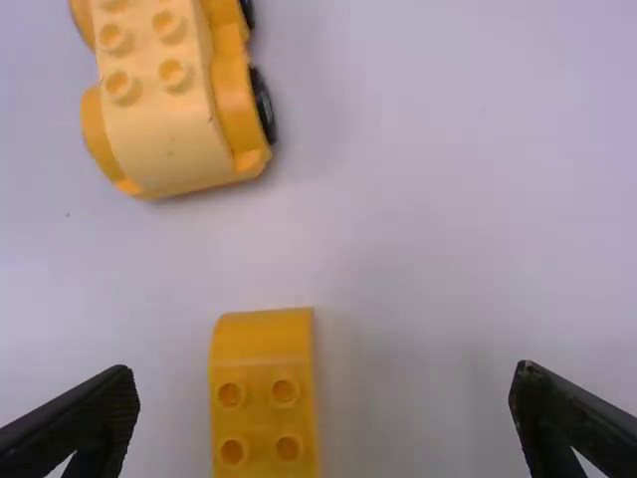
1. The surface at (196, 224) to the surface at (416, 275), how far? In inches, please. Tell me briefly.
About 3.2 inches.
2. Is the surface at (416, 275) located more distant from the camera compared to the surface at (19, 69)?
No.
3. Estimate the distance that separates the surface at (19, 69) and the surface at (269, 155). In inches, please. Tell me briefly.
4.7 inches or so.
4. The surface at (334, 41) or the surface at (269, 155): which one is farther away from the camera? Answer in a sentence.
The surface at (334, 41) is the farther one.
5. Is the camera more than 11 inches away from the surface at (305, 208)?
No.
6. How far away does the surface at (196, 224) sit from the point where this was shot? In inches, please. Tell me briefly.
5.7 inches or so.
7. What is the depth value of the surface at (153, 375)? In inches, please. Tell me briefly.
Looks like 5.4 inches.
